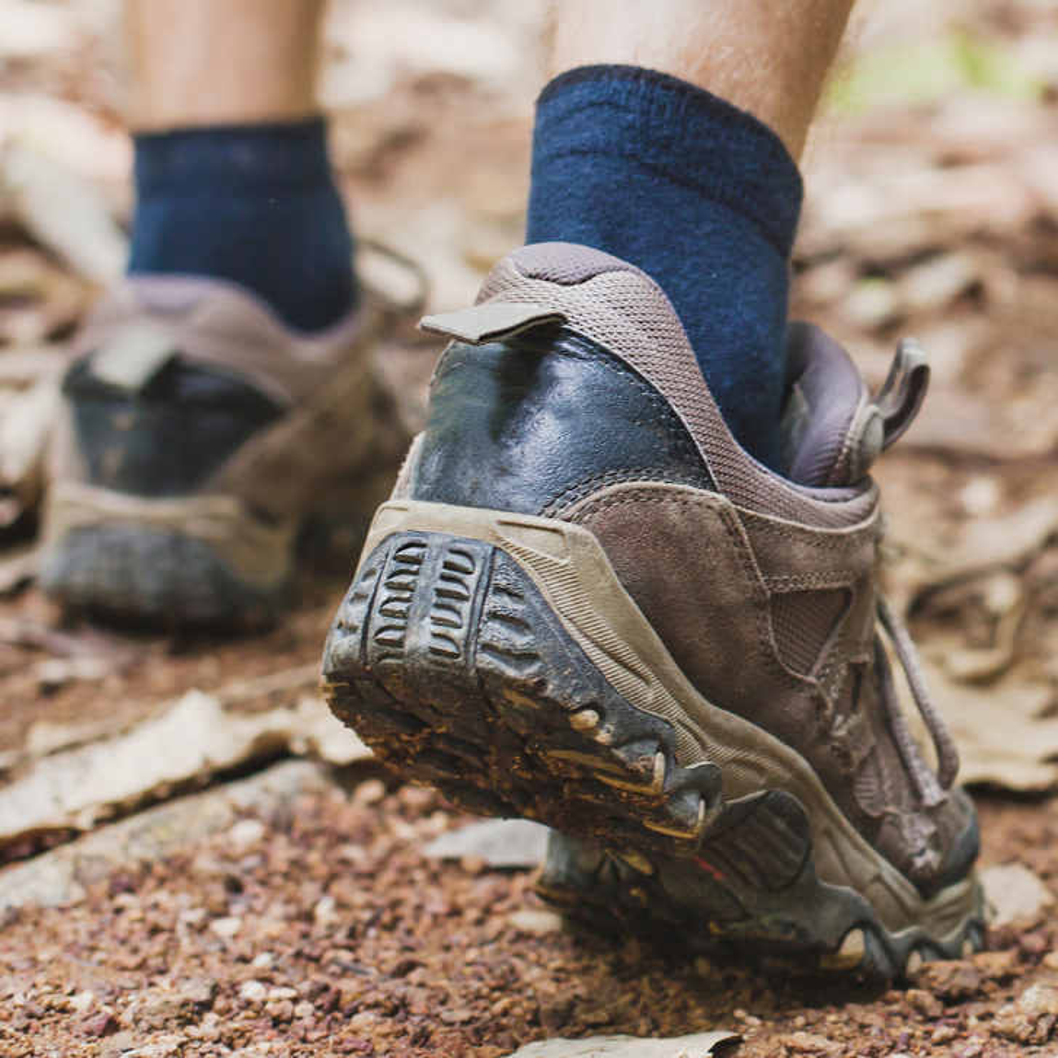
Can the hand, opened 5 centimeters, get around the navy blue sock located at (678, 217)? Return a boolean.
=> false
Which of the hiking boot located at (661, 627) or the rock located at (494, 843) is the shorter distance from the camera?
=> The hiking boot is nearer the lens.
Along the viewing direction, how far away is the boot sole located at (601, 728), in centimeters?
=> Approximately 51.0 centimeters.
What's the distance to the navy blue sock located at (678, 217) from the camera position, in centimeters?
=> That's 58.4 centimeters.
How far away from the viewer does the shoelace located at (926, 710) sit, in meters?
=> Looks like 0.641 meters.
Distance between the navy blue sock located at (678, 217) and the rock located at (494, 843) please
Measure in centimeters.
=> That's roughly 26.0 centimeters.
